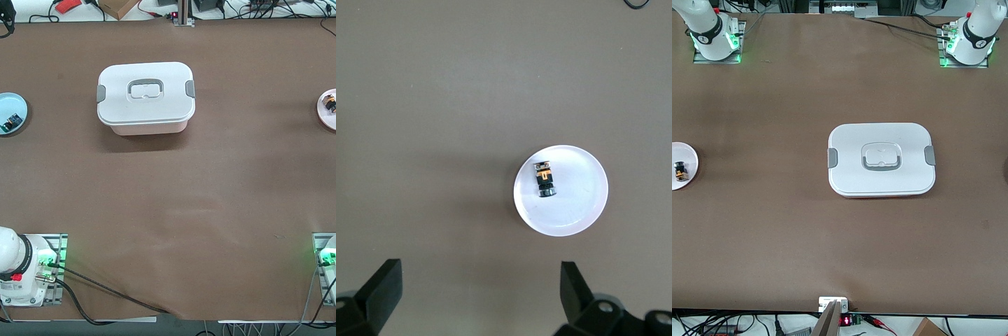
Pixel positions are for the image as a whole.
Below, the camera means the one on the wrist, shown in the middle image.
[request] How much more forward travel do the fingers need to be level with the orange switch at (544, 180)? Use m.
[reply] 0.342 metres.
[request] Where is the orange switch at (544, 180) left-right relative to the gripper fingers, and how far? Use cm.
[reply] 9.5 centimetres to the right.
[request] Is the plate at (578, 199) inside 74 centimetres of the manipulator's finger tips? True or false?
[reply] True.
